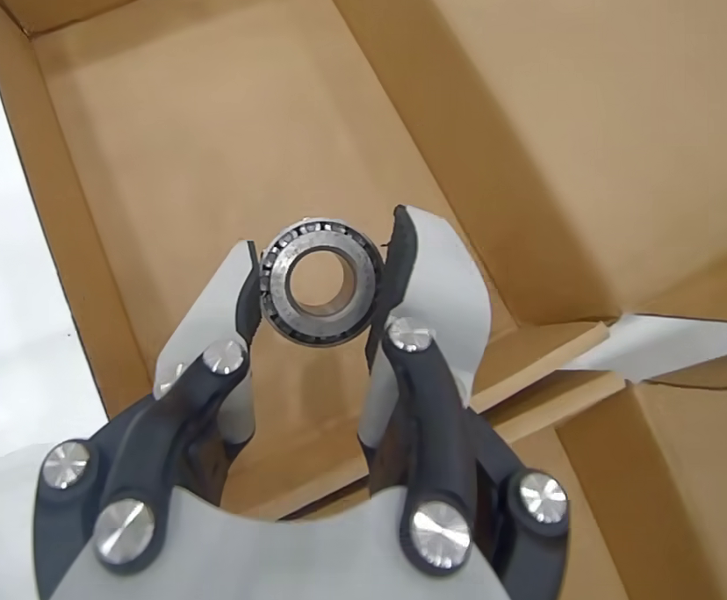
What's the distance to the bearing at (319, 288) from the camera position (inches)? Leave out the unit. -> 9.2
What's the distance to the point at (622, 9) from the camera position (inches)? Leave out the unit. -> 7.5
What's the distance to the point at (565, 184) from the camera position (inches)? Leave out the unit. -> 7.7
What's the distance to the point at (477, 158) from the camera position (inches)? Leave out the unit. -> 8.7
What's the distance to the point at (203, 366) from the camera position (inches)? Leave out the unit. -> 3.3
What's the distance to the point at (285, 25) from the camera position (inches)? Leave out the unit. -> 9.9
